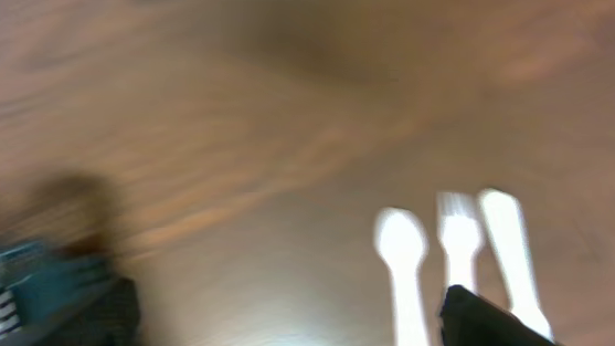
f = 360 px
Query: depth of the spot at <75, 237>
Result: Approximately 13.7in
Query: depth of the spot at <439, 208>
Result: Approximately 13.3in
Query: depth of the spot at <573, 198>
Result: Approximately 13.1in
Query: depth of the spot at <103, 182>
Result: Approximately 13.9in
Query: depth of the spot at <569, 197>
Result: Approximately 13.1in
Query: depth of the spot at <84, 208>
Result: Approximately 13.8in
